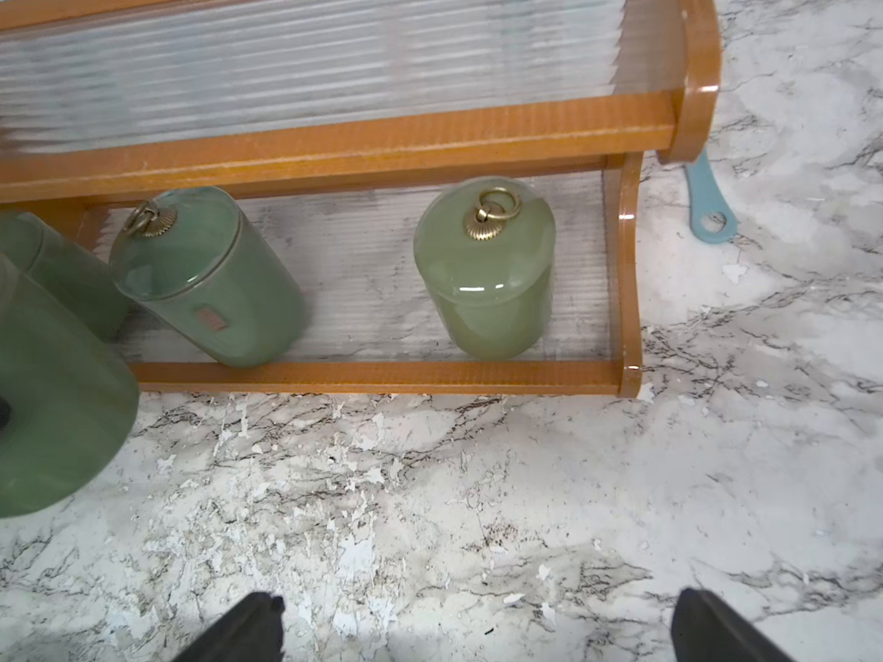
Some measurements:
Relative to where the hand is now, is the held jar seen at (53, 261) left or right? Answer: Left.
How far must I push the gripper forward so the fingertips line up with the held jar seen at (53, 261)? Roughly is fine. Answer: Around 22 centimeters.
